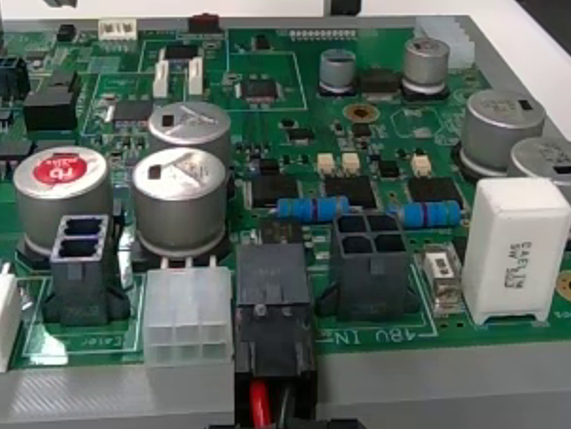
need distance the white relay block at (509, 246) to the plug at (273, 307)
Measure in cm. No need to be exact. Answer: 4 cm
